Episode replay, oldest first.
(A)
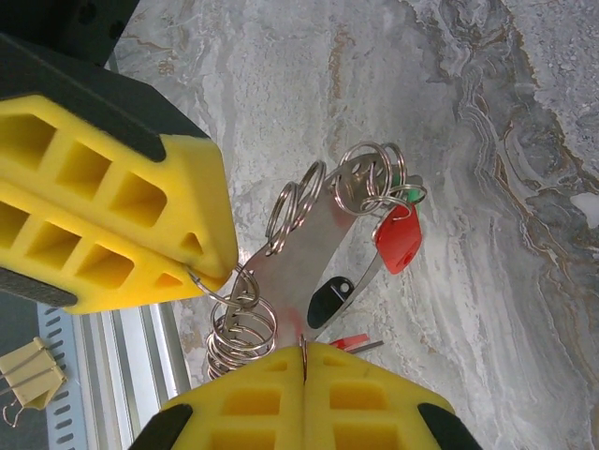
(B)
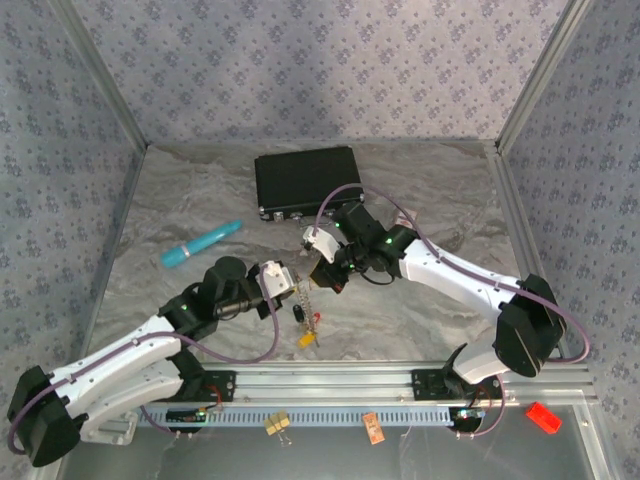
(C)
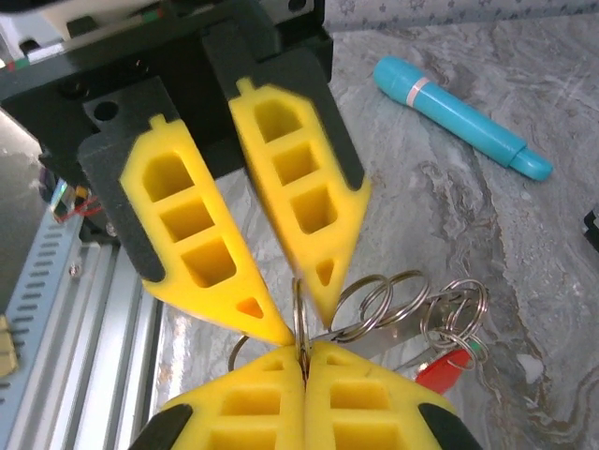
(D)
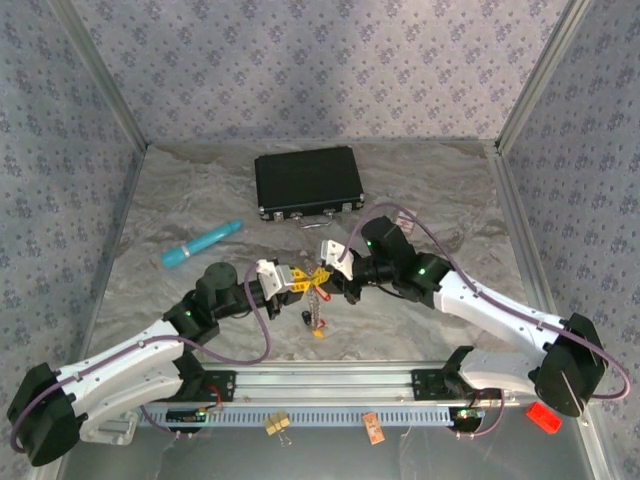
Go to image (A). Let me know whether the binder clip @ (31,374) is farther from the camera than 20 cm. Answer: yes
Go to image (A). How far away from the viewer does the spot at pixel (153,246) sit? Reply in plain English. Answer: Around 8.7 cm.
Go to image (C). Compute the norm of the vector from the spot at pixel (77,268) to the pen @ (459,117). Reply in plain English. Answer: ~42.5 cm
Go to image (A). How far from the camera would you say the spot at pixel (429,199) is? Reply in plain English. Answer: 24.7 cm.
